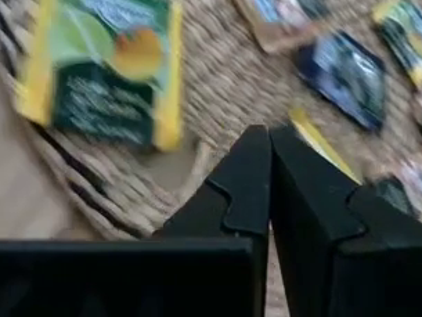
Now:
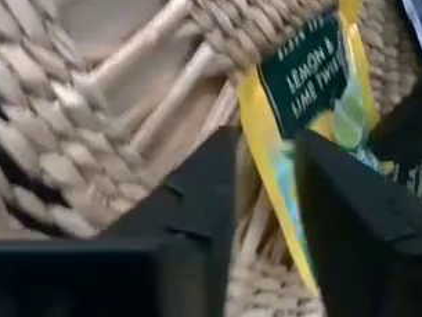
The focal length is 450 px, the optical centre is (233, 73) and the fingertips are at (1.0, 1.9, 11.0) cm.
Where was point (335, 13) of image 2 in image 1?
[291, 121]
